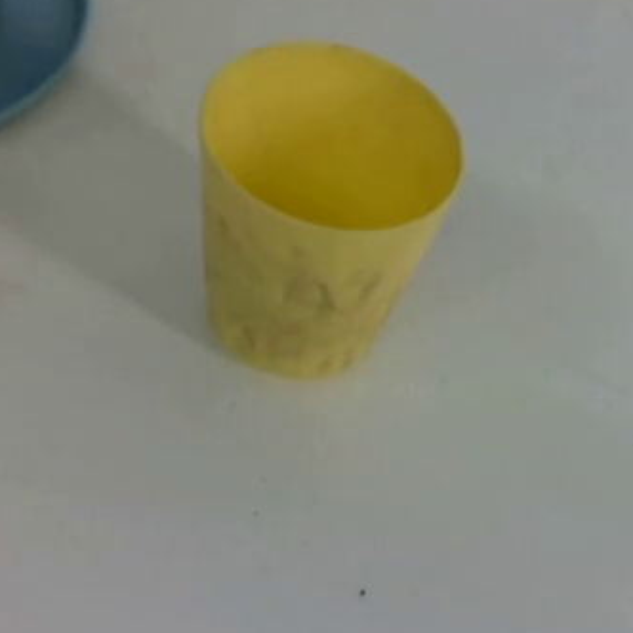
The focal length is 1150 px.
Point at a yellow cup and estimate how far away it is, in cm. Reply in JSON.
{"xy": [332, 153], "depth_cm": 37.4}
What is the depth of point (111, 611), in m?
0.322
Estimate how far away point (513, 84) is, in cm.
49.4
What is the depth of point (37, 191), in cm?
40.0
